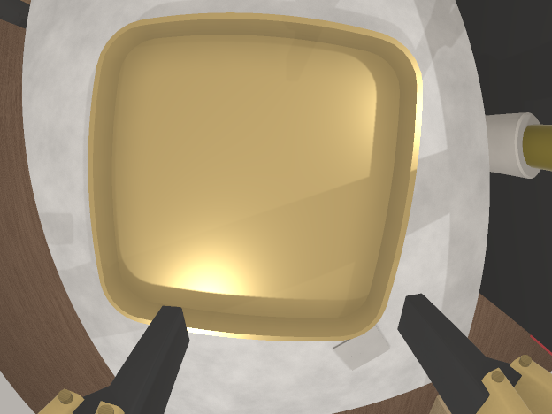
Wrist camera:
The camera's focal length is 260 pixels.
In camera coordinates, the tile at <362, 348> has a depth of 0.281 m.
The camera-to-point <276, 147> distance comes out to 0.225 m.
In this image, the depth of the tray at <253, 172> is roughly 0.230 m.
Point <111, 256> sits 0.230 m from the camera.
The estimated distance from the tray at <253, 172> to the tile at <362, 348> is 0.255 m.
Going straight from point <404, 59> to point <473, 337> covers 2.249 m.
